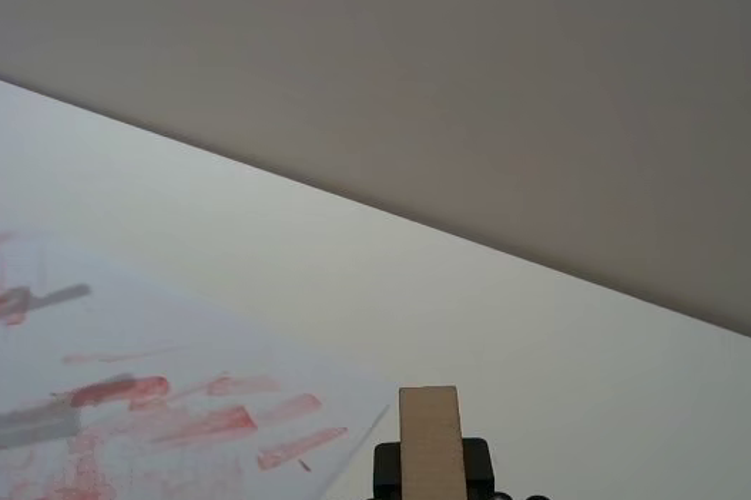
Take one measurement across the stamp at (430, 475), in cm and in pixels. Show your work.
Actual size ≈ 1.7 cm
Opposite edges: (400, 477), (464, 474)
Apparent size = √((464 - 400)² + (477 - 474)²) = 64 px
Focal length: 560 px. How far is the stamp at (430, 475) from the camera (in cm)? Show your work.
Depth = focal length · actual size / apparent size = 560 · 1.7 / 64 = 14.9 cm
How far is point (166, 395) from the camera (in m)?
0.270
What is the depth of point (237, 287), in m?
0.342
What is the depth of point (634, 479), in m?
0.263
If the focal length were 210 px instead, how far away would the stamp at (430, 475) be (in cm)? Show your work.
Depth = focal length · actual size / apparent size = 210 · 1.7 / 64 = 5.6 cm
